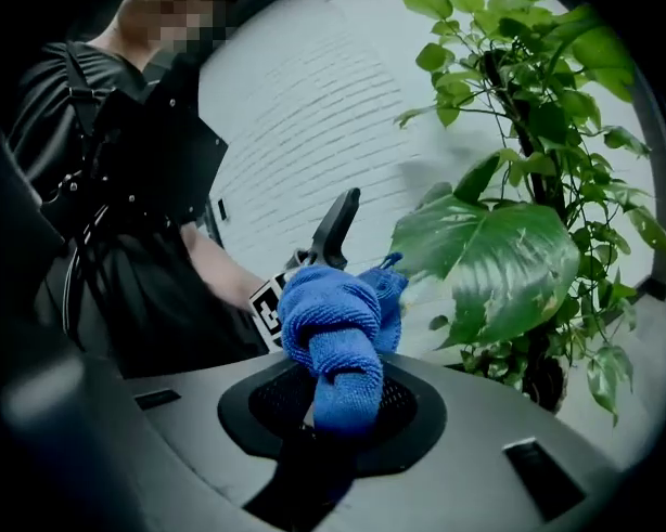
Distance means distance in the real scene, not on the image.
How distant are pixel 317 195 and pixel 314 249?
664mm

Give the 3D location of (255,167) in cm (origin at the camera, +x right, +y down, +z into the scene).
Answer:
(-47.2, -59.7, 85.5)

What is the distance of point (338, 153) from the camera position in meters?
0.679

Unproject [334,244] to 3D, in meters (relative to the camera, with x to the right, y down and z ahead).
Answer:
(0.002, -0.027, 0.202)

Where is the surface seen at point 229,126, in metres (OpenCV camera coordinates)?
(-0.735, -0.981, 0.831)

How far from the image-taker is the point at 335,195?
0.749 meters

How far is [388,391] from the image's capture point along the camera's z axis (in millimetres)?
64

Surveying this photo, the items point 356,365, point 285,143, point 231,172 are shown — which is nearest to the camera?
point 356,365

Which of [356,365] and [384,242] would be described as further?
[384,242]

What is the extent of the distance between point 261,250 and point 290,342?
1.050m

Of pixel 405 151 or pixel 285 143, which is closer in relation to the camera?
pixel 405 151

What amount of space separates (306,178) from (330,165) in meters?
0.141

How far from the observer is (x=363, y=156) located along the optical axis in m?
0.647

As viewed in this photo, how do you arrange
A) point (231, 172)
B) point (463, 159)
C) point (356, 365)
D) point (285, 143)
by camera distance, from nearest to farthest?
point (356, 365) → point (463, 159) → point (285, 143) → point (231, 172)

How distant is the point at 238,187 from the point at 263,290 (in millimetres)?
1099

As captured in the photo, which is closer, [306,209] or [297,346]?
[297,346]

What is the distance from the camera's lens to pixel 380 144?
60.6cm

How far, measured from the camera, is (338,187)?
732 mm

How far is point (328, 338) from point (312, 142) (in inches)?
35.88

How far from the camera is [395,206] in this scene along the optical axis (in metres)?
0.669

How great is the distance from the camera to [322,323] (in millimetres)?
72

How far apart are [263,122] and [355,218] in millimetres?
818

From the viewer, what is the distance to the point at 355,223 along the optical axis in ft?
2.483
